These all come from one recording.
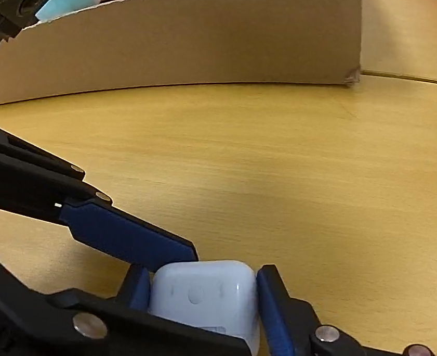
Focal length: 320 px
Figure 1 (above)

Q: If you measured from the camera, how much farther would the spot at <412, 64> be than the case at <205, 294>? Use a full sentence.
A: From the camera, the spot at <412, 64> is more distant than the case at <205, 294> by 4.1 in.
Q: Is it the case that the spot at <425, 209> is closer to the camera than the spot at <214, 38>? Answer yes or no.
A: yes
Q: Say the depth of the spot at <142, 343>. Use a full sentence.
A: The distance between the lens and the spot at <142, 343> is 2.3 in.
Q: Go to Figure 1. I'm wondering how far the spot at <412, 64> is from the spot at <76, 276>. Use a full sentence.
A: From the spot at <76, 276> to the spot at <412, 64> it is 10.8 in.
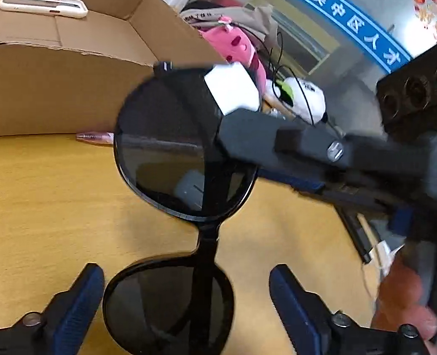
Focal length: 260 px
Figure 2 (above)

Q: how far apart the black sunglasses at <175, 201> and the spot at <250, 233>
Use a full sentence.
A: From the black sunglasses at <175, 201> to the spot at <250, 233> it is 7.3 in.
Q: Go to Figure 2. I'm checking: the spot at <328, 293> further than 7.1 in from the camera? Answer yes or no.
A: yes
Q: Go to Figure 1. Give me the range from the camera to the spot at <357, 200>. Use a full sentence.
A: Along the camera's viewing axis, the spot at <357, 200> is 5.7 in out.
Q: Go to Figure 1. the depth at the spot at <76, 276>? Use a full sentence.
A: In camera coordinates, the spot at <76, 276> has a depth of 5.8 in.
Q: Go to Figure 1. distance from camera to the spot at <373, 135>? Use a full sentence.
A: Measured from the camera, the spot at <373, 135> is 6.7 in away.
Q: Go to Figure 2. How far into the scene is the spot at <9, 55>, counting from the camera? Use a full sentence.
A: The spot at <9, 55> is at a depth of 3.5 in.
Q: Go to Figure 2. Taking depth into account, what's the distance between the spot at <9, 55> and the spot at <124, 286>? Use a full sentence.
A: In the real scene, the spot at <9, 55> and the spot at <124, 286> are separated by 5.1 in, point to point.
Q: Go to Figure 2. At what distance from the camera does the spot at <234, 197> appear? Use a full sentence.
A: From the lens, the spot at <234, 197> is about 3.6 in away.
